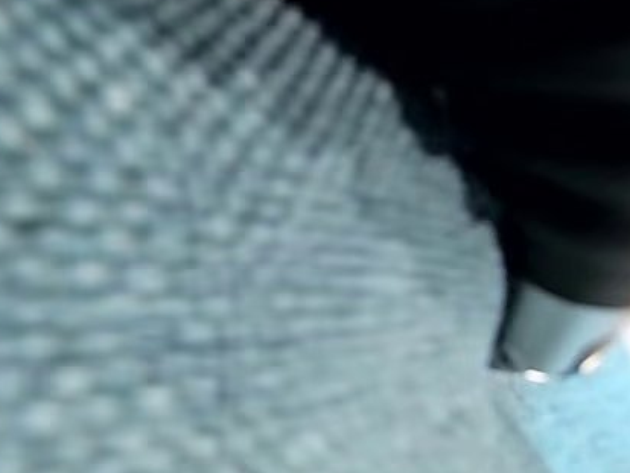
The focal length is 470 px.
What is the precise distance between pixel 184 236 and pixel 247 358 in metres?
0.015

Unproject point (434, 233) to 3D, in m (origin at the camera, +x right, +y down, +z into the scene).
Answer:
(0.018, 0.000, 0.072)

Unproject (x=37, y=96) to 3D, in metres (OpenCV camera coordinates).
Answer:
(-0.025, -0.013, 0.047)

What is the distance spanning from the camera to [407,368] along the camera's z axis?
67 millimetres

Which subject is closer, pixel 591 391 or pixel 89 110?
pixel 89 110

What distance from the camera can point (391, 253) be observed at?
0.220 ft

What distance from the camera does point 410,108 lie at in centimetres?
7.0

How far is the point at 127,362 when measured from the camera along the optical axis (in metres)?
0.046

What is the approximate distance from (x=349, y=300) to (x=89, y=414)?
0.032 meters

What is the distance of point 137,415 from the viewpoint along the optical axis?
0.147 feet

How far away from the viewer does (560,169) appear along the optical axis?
0.061 metres

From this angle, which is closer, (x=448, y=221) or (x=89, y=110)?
(x=89, y=110)

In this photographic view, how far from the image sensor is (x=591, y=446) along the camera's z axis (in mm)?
100

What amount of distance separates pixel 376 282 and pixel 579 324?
0.041 m

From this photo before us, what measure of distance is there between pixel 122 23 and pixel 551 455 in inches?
4.04

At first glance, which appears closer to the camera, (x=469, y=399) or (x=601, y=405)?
(x=469, y=399)

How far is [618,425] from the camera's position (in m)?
0.107
